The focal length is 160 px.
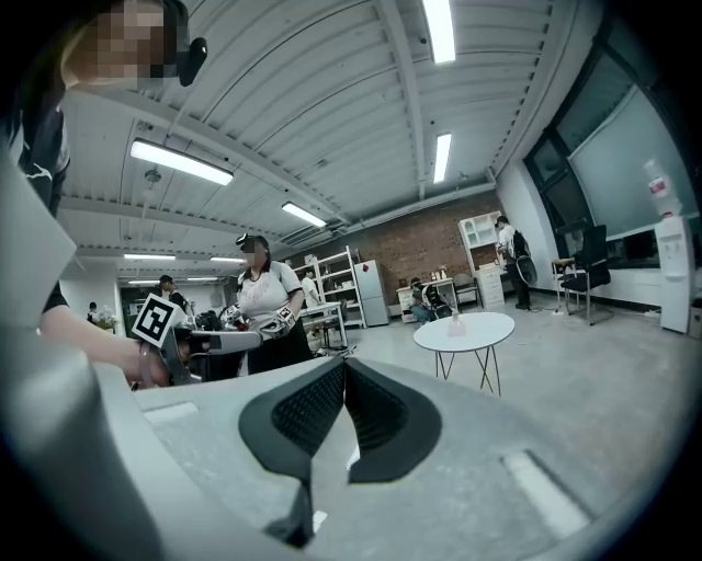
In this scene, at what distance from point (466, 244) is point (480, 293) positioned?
43.08 inches

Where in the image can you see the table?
(484, 333)

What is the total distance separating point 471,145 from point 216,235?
556.0cm

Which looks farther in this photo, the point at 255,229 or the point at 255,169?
the point at 255,229

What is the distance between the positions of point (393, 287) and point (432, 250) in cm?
132.8

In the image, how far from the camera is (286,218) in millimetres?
3588

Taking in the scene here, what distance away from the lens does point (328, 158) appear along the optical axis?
2.11 m

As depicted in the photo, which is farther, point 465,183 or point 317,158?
point 465,183

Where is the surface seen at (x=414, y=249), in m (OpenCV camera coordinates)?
(1.594, -0.646, 3.876)

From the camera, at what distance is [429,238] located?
3719 mm

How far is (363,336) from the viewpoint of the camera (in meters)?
3.07

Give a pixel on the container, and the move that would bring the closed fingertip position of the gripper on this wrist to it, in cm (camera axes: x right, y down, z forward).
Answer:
[454,322], offset (48.4, 16.0, 55.3)

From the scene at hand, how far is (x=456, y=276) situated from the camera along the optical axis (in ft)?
10.96

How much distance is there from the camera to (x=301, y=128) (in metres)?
1.51

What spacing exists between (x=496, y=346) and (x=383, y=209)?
3925mm

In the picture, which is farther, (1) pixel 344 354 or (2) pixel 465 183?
(2) pixel 465 183

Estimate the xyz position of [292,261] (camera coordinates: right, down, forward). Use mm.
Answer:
(-1866, -469, 5273)

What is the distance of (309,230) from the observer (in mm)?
4147

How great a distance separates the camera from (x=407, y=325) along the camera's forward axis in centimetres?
316.2
